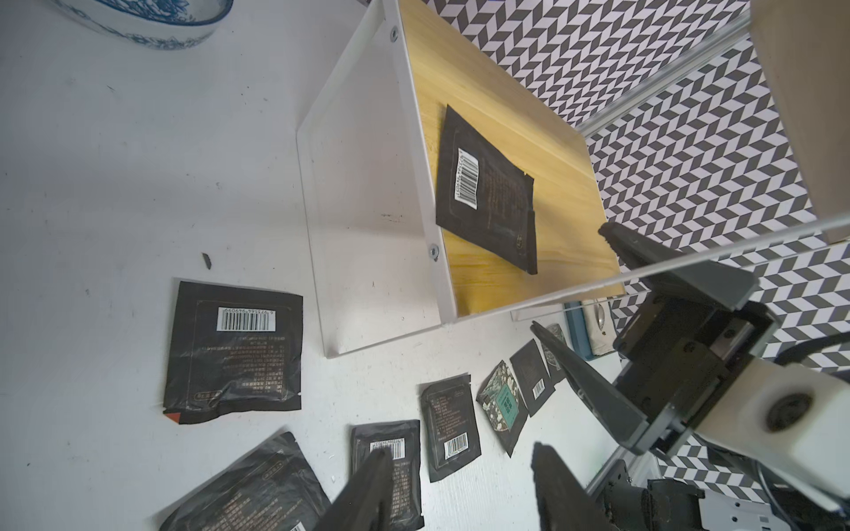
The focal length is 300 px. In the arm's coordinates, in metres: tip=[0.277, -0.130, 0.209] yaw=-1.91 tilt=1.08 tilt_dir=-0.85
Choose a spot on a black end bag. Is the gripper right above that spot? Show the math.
Black end bag: pixel (234, 356)
Going straight down, the gripper lands at: (272, 431)
Error right in the picture ~ -0.037 m
Error up in the picture ~ 0.047 m
Picture right, in the arm's axes = (cos(yaw), sin(yaw)) = (cos(-1.91), sin(-1.91)) = (-0.333, -0.943)
Picture up, in the arm's axes = (-sin(yaw), cos(yaw)) = (0.943, -0.333)
Move = error right * picture right + error up * picture up = -0.037 * (-0.333, -0.943) + 0.047 * (0.943, -0.333) = (0.057, 0.019) m
Target = tip + move = (0.277, -0.130) + (0.057, 0.019) = (0.334, -0.111) m
Length of the move = sqrt(0.057**2 + 0.019**2) = 0.060 m
Lined up (within 0.02 m)? 0.060 >= 0.02, so no
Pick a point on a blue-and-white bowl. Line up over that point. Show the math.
Blue-and-white bowl: pixel (164, 25)
Going straight down, the gripper lands at: (272, 431)
Error right in the picture ~ -0.128 m
Error up in the picture ~ 0.227 m
Picture right, in the arm's axes = (cos(yaw), sin(yaw)) = (cos(-1.91), sin(-1.91)) = (-0.333, -0.943)
Picture up, in the arm's axes = (-sin(yaw), cos(yaw)) = (0.943, -0.333)
Move = error right * picture right + error up * picture up = -0.128 * (-0.333, -0.943) + 0.227 * (0.943, -0.333) = (0.257, 0.045) m
Target = tip + move = (0.277, -0.130) + (0.257, 0.045) = (0.534, -0.085) m
Length of the move = sqrt(0.257**2 + 0.045**2) = 0.261 m
Lined up already (within 0.02 m)? 0.261 >= 0.02, so no
